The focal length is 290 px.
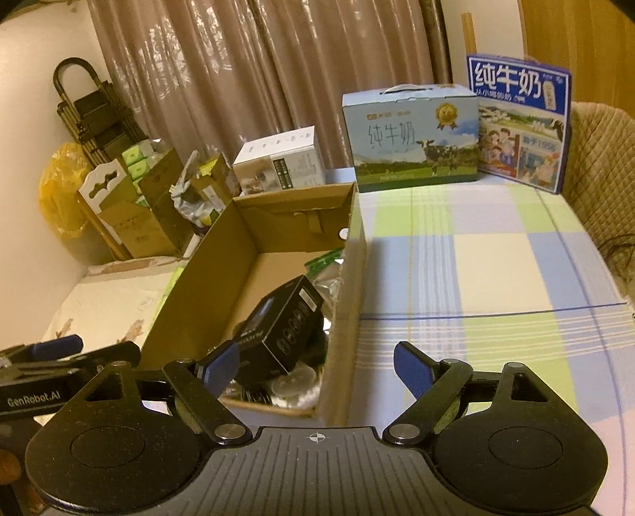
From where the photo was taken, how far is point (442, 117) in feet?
1.567

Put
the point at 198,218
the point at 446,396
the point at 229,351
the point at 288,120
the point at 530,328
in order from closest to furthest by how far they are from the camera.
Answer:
the point at 446,396 < the point at 229,351 < the point at 530,328 < the point at 198,218 < the point at 288,120

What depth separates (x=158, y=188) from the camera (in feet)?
3.577

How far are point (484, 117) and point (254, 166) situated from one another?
1.666ft

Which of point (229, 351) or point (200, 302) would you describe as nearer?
point (229, 351)

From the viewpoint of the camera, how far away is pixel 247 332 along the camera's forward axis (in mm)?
303

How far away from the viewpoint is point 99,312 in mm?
1038

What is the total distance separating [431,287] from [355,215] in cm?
15.4

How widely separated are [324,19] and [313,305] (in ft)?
4.573

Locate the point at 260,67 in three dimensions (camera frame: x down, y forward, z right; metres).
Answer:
(-1.019, 1.183, -0.276)

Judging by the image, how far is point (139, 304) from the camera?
3.273ft

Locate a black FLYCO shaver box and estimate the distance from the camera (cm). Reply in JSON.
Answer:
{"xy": [282, 326], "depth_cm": 28.6}

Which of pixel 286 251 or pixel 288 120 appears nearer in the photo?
pixel 286 251

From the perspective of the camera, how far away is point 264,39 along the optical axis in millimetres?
1073

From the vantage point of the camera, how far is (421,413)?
0.208 ft

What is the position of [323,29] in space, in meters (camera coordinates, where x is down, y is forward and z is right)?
(-1.147, 1.040, 0.033)

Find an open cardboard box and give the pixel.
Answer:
(349, 278)

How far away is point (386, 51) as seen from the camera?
105.9 centimetres

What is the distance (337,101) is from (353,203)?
120.7 centimetres
